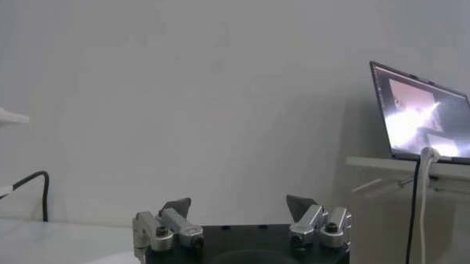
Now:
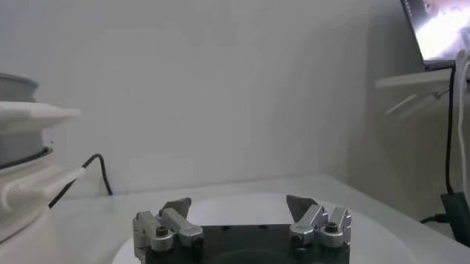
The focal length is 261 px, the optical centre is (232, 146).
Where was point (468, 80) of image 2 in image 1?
[431, 176]
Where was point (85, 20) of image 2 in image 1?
[75, 33]
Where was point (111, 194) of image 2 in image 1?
[46, 220]
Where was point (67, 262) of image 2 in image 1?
out of view
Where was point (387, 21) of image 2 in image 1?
[362, 106]
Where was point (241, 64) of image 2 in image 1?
[223, 113]
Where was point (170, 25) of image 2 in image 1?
[161, 60]
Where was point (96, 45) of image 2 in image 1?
[79, 60]
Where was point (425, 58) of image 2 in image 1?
[392, 147]
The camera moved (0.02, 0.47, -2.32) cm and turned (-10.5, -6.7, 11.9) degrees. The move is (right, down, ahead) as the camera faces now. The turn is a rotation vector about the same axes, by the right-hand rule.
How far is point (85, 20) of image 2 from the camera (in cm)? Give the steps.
Same point in image 1: (75, 33)
Lens distortion: small
With the camera's turn undone = (75, 33) rotated by (10.5, 6.7, -11.9) degrees = (78, 15)
Disparity in x = 78 - 85 = -7 px, too small to triangulate
Depth by eye ~ 51.6 cm
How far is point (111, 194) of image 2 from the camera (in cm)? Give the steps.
Same point in image 1: (46, 220)
Lens distortion: small
With the camera's turn undone = (46, 220) rotated by (10.5, 6.7, -11.9) degrees = (107, 197)
Disparity in x = 107 - 111 = -4 px, too small to triangulate
Depth by eye ~ 58.2 cm
